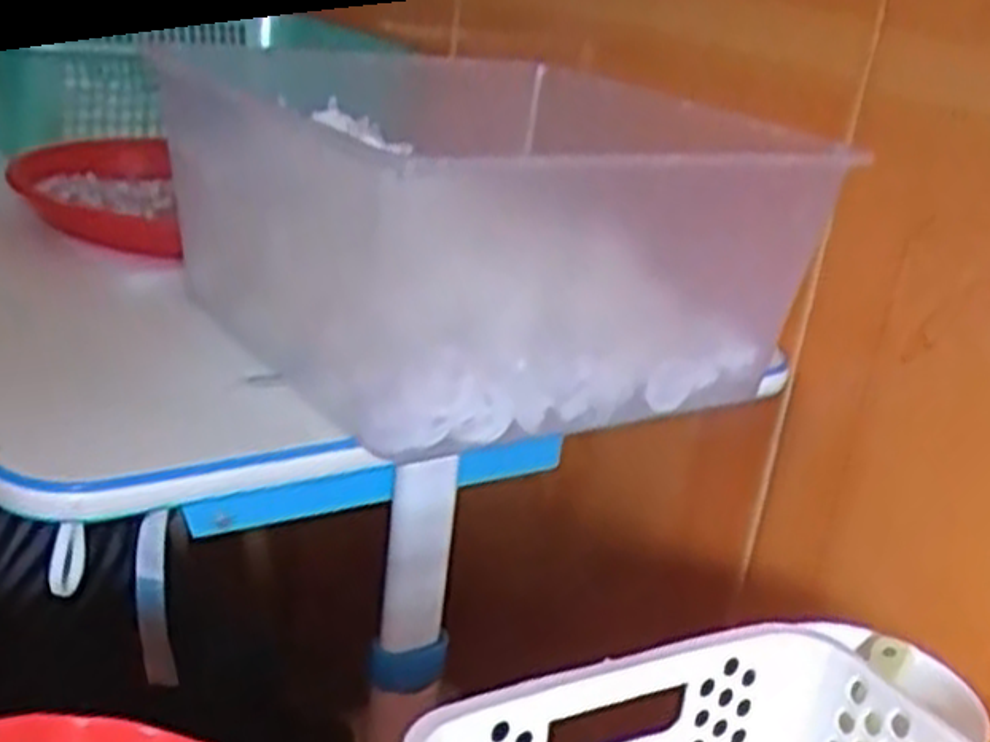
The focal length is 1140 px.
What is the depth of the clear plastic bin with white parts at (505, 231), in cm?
61.9
